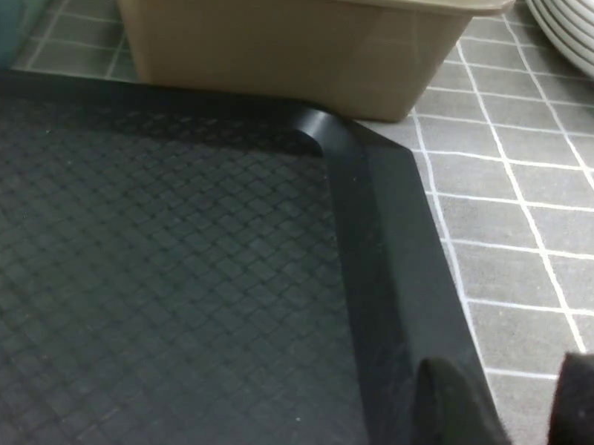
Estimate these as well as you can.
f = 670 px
How far is the surface at (252, 325) from me, looking through this camera, in cm?

26.2

Of the two, the surface at (560, 81) and the surface at (249, 35), which is closest to the camera?

surface at (249, 35)

Need depth of the surface at (298, 127) from the camera. Answer in cm.

37.3

Camera-to-surface at (487, 72) range, in cm?

46.6

